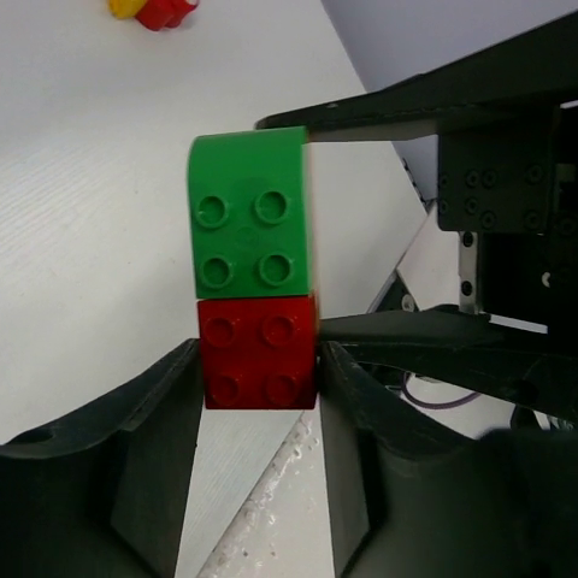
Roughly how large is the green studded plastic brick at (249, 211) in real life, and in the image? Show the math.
Actual size ≈ 4.4 cm
Edge pixels: (246, 132), (253, 296)
Size in the image = √((253 − 246)² + (296 − 132)²) = 164 px
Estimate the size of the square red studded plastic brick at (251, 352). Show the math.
Actual size ≈ 3.1 cm
Edge pixels: (201, 352), (314, 352)
Size in the image = 314 − 201 = 113 px
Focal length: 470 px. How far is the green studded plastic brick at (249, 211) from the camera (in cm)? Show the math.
Depth = focal length × actual size / size in the image = 470 × 4.4 / 164 = 12.6 cm
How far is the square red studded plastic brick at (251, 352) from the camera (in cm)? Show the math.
Depth = focal length × actual size / size in the image = 470 × 3.1 / 113 = 12.9 cm
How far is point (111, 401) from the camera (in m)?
0.094
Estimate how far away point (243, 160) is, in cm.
12.2
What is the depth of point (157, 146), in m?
0.424
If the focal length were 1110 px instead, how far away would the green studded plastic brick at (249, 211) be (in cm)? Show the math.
Depth = focal length × actual size / size in the image = 1110 × 4.4 / 164 = 29.8 cm
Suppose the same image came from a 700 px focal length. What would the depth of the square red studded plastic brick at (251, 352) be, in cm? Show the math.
Depth = focal length × actual size / size in the image = 700 × 3.1 / 113 = 19.2 cm
